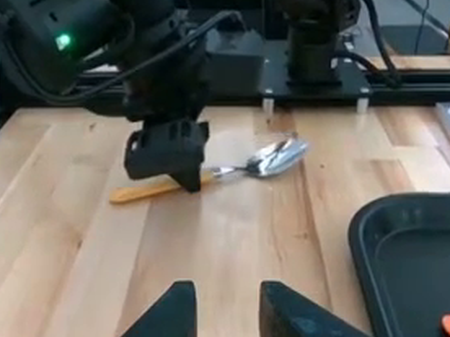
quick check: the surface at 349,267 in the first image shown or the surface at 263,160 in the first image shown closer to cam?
The surface at 349,267 in the first image shown
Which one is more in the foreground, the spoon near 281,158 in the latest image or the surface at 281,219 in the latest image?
The surface at 281,219 in the latest image
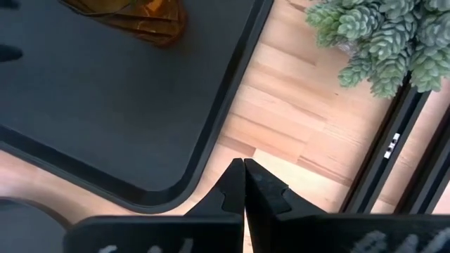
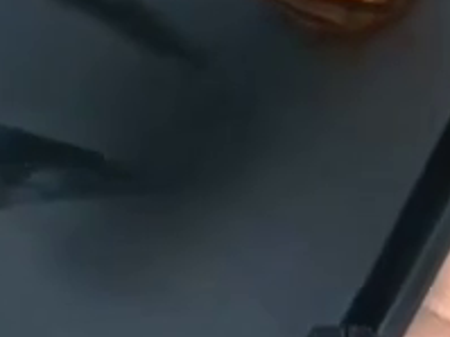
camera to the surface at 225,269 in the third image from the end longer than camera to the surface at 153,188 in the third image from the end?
No
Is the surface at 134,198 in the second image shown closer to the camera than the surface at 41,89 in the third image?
Yes
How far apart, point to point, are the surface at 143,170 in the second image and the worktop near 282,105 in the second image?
0.188 metres
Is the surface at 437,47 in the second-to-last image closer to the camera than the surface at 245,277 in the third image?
Yes
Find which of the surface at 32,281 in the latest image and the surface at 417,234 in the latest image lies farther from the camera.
The surface at 32,281 in the latest image
